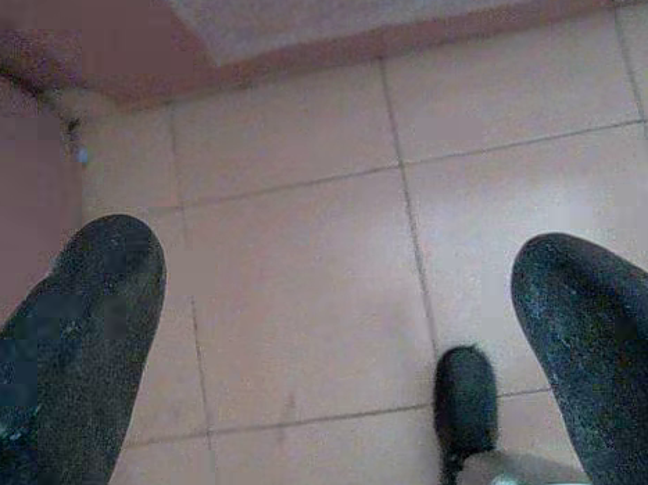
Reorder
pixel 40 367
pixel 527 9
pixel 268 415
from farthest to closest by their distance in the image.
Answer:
pixel 268 415 → pixel 527 9 → pixel 40 367

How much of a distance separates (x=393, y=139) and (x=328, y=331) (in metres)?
0.255

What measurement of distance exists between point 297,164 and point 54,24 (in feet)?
1.056

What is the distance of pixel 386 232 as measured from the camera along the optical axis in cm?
69.5

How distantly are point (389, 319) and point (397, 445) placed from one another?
148 mm

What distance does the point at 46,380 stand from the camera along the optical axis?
0.201ft

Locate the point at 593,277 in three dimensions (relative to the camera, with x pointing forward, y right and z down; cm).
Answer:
(8.3, 4.0, 0.5)

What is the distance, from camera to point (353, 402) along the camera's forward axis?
67.7 centimetres

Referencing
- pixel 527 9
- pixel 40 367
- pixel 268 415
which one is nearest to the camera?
pixel 40 367

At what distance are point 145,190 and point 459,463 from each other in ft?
1.686

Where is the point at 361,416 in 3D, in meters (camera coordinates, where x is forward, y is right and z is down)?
(0.674, 0.044, 0.208)

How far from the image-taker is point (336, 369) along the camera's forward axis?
68.5 cm

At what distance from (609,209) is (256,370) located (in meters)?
0.470

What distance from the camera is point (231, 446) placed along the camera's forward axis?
0.691 metres

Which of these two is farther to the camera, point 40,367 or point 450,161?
point 450,161

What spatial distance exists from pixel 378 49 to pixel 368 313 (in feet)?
1.046

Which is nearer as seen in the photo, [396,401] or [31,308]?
[31,308]

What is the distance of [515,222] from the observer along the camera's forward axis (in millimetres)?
677

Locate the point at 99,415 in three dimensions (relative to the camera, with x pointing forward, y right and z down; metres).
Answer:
(0.074, -0.030, 0.023)

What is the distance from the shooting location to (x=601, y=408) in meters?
0.078

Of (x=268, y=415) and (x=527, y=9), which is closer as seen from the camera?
(x=527, y=9)

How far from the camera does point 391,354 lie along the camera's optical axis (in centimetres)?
67.8

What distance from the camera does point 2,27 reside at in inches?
19.35
